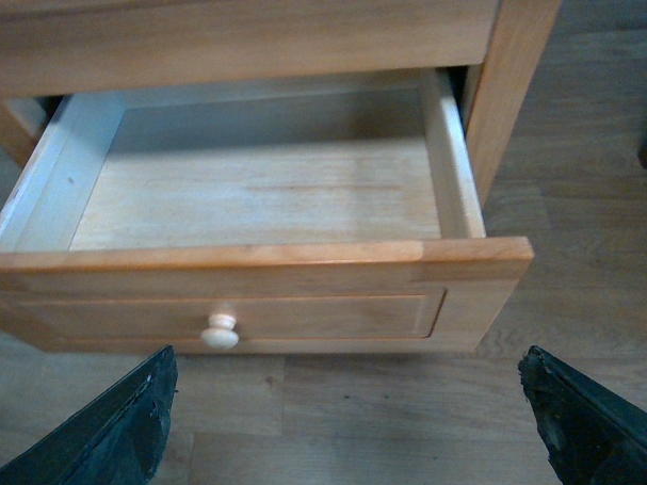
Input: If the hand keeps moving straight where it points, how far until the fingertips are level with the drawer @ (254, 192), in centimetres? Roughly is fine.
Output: 31
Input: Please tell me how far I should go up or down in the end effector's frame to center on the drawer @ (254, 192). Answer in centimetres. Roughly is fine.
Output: down 8
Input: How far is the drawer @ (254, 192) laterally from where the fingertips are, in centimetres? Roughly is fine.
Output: left 6
